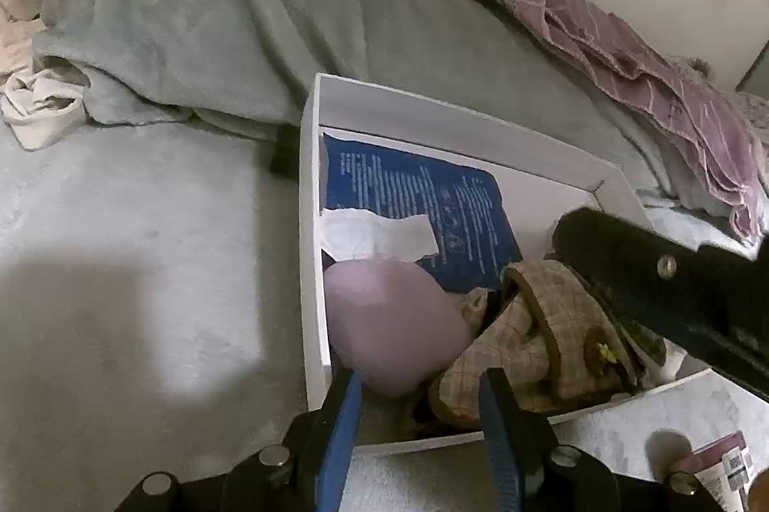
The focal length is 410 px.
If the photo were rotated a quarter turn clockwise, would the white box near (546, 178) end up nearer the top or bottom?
bottom
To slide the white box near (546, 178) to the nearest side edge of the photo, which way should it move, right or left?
right
